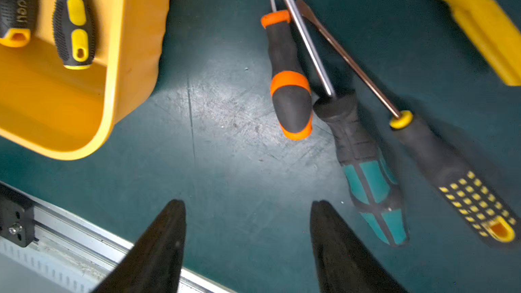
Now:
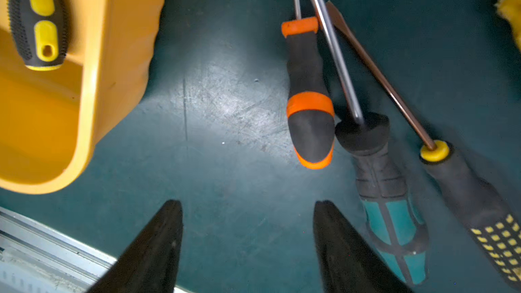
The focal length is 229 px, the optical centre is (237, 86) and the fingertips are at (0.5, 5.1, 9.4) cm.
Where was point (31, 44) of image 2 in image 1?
[69, 47]
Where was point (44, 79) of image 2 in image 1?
[78, 80]
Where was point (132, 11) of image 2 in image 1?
[143, 12]
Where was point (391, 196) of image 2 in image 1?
[363, 158]
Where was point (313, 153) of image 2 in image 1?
[293, 124]
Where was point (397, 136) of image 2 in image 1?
[369, 109]
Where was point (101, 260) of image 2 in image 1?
[121, 246]
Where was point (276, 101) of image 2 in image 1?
[264, 86]
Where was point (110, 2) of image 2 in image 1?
[127, 3]
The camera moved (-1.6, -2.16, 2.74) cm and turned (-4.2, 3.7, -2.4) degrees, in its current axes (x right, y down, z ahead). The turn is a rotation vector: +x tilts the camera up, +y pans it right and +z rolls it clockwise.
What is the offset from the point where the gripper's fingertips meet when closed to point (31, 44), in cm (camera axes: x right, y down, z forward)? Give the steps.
In image 1: (69, 47)
Lens distortion: small
Corrected for the turn = (69, 47) rotated by (4.2, -3.7, 2.4) degrees = (44, 19)
Disparity in y = 19 - 44 = -25 px
Pixels from centre = 19 - 86 = -67 px
Depth = (focal length · move down - pixels from centre · move ahead) / disparity = (229 · (-2.16) - (-67) · 2.74) / (-25) = (-494.64 - (-183.58)) / (-25) = -311.06 / (-25) = 12.4 cm
Right of the camera = (x - centre x) · depth / focal length = (31 - 237) · 12.4 / 229 = -11.2 cm
Down from the camera = (y - centre y) · depth / focal length = (44 - 86) · 12.4 / 229 = -2.3 cm
From the fingertips = (right, down, depth) - fingertips = (-11.2, -2.3, 12.4) - (0.5, 5.1, 9.4) = (-11.7, -7.4, 3.0) cm
Would the fingertips close on that exact spot? no
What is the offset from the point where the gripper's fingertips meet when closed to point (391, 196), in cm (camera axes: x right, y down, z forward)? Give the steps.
In image 1: (363, 158)
Lens distortion: small
Corrected for the turn = (363, 158) rotated by (4.2, -3.7, 2.4) degrees = (339, 143)
Disparity in y = 143 - 196 = -53 px
Pixels from centre = 143 - 86 = 57 px
Depth = (focal length · move down - pixels from centre · move ahead) / disparity = (229 · (-2.16) - 57 · 2.74) / (-53) = (-494.64 - 156.18) / (-53) = -650.82 / (-53) = 12.3 cm
Right of the camera ≈ 8.3 cm
Down from the camera ≈ 5.5 cm
From the fingertips = (right, down, depth) - fingertips = (8.3, 5.5, 12.3) - (0.5, 5.1, 9.4) = (7.8, 0.4, 2.9) cm
Would the fingertips close on that exact spot? no
